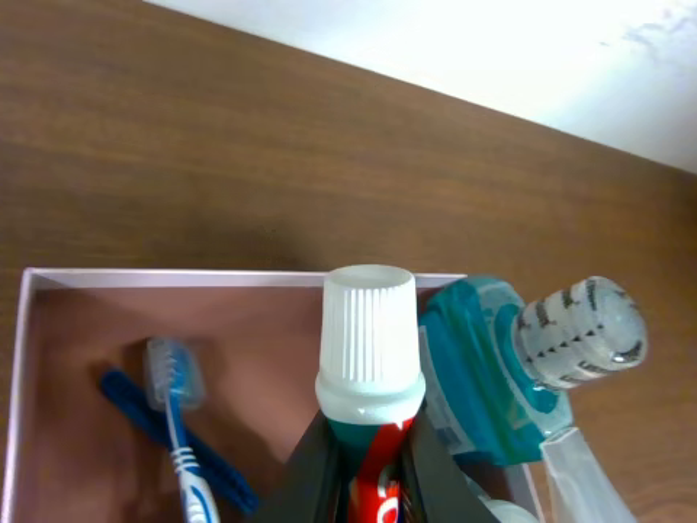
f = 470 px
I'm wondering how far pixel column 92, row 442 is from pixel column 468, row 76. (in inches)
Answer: Just about 17.5 inches.
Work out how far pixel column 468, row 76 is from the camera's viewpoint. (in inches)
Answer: Close to 18.7 inches.
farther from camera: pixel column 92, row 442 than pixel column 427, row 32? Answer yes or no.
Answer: no
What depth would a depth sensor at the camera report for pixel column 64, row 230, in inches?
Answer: It's roughly 10.3 inches from the lens.
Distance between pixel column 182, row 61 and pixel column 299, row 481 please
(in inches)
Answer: Estimated: 14.0 inches.
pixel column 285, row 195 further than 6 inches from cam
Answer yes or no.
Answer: yes
